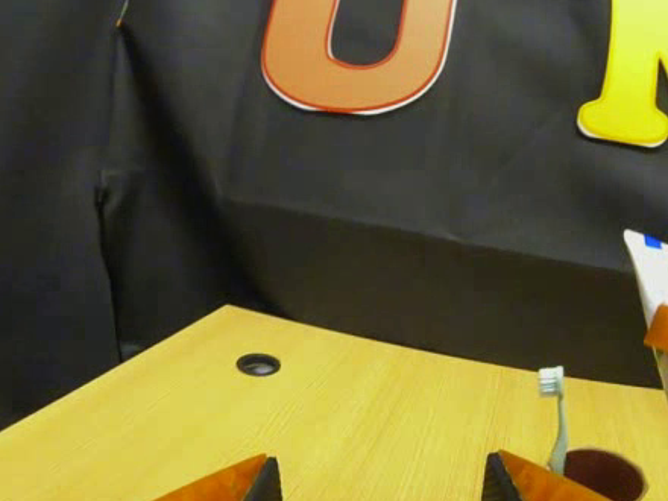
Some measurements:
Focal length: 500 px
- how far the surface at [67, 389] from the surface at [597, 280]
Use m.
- 0.776 m
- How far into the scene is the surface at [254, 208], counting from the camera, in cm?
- 63.0 cm
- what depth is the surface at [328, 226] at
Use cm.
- 59.9 cm
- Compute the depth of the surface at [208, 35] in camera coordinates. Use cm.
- 60.5 cm
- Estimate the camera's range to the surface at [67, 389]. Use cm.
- 66.2 cm
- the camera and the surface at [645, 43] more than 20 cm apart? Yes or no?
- yes
